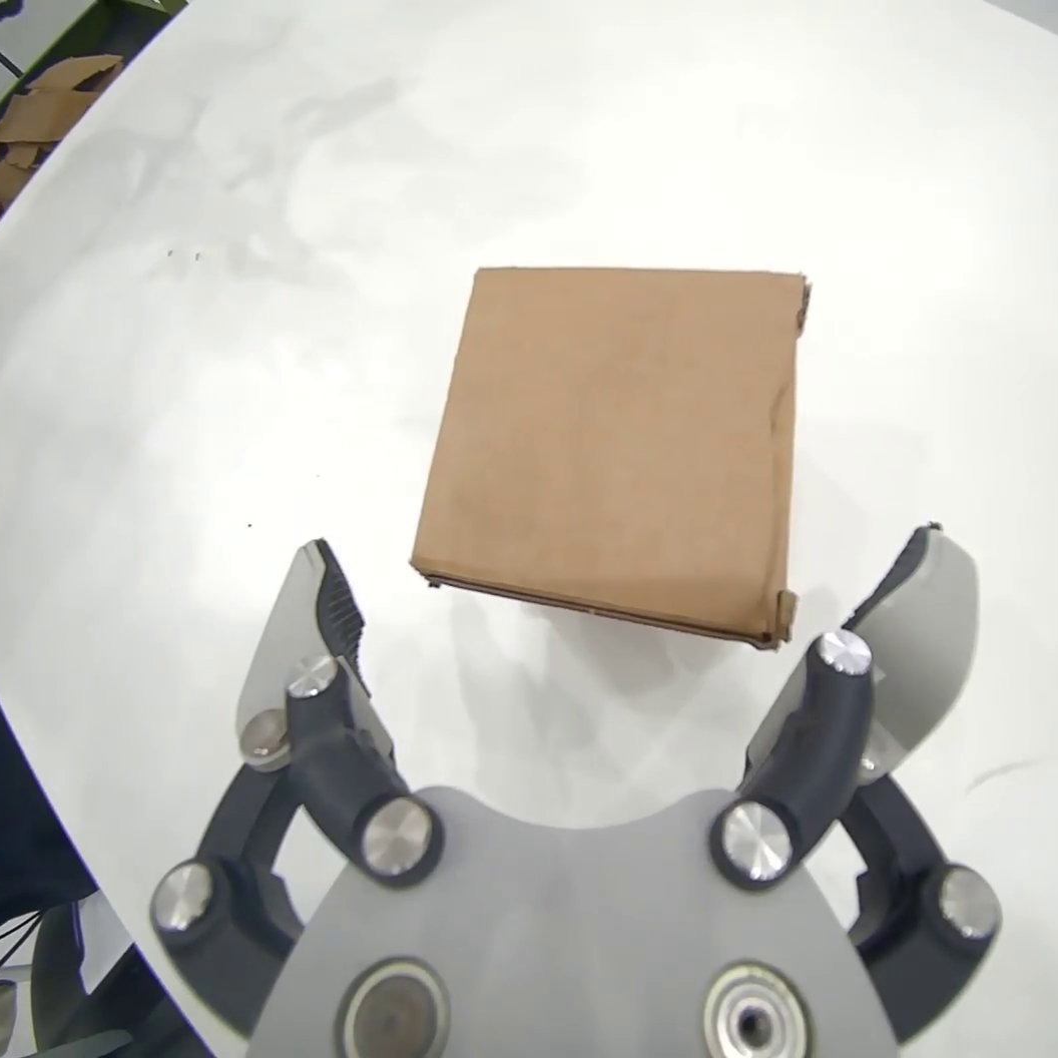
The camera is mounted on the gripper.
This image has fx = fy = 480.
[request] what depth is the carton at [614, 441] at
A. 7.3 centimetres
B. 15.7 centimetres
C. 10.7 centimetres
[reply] C
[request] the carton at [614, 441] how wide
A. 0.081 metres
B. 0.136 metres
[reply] A
